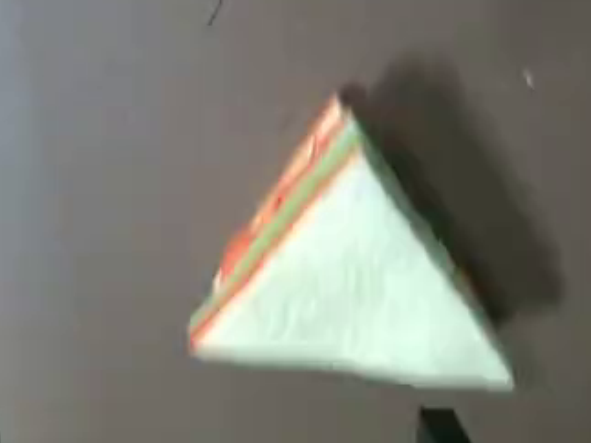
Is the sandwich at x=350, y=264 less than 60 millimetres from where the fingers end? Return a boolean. False
